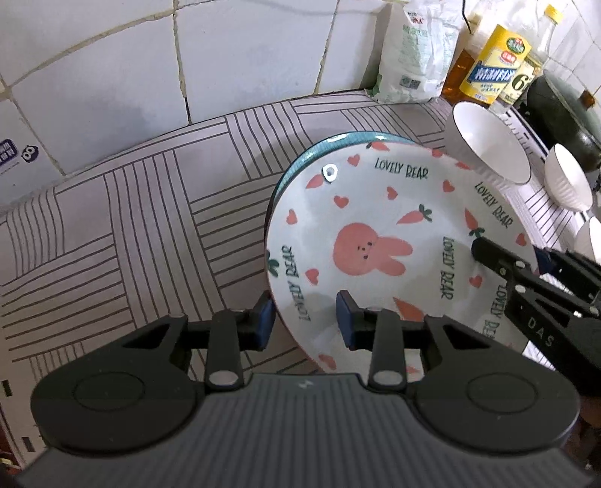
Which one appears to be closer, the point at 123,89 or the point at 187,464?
the point at 187,464

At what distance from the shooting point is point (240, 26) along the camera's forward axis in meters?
0.182

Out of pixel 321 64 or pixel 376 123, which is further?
pixel 376 123

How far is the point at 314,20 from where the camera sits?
0.660ft

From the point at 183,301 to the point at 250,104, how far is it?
217 millimetres

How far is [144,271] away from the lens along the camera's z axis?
0.679 ft

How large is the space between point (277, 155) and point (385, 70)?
6.74 inches

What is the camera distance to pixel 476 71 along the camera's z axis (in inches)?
10.87

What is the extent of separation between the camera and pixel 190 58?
0.191 m

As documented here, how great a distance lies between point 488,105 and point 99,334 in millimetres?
570

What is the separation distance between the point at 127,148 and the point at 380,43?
1.007 feet

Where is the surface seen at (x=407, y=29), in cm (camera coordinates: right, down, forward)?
(11.2, -22.5, 21.5)

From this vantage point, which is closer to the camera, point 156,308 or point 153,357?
point 153,357

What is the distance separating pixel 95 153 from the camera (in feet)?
0.723

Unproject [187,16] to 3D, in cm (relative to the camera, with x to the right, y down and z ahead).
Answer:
(-9.0, -17.7, 15.0)

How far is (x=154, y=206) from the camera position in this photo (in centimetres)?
22.7

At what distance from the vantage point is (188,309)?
203 mm

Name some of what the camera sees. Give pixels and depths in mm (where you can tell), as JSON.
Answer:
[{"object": "rabbit plate", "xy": [394, 233]}, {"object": "striped desk", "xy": [150, 225], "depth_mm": 221}, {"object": "teal-rimmed plate", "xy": [300, 160]}]
